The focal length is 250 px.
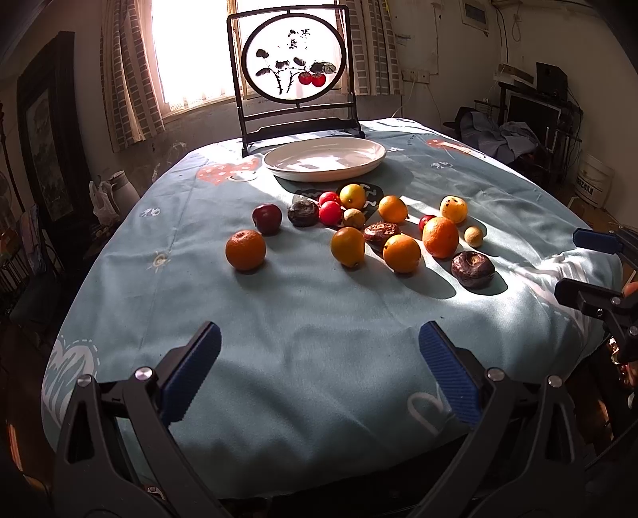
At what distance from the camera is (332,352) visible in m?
0.172

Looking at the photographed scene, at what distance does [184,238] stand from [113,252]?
0.144 m

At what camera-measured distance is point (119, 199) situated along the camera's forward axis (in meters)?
0.802

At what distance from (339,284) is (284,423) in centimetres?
14.3

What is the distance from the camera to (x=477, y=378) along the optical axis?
2.45 inches

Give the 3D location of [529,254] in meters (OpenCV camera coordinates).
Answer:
(0.271, 0.002, 0.230)

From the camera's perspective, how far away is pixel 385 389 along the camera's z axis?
0.139 metres

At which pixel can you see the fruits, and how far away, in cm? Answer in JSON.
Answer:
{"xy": [379, 235], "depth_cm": 26.0}

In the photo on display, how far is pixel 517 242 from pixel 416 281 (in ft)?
0.577

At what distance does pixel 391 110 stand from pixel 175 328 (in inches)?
57.45

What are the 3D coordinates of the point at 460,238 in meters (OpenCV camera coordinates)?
(0.181, -0.018, 0.277)

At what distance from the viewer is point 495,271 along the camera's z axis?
0.216 m

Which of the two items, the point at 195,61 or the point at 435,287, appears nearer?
the point at 435,287

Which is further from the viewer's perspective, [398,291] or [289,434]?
[398,291]

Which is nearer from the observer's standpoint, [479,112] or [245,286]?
[245,286]

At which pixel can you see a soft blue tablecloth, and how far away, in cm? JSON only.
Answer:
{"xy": [311, 319], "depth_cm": 20.6}

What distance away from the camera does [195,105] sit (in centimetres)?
101.5

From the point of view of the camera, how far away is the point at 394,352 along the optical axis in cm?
16.1

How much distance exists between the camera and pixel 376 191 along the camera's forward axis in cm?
38.9

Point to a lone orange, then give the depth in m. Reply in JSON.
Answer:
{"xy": [245, 250], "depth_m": 0.250}

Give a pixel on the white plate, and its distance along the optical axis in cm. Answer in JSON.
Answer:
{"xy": [325, 159], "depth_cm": 51.4}
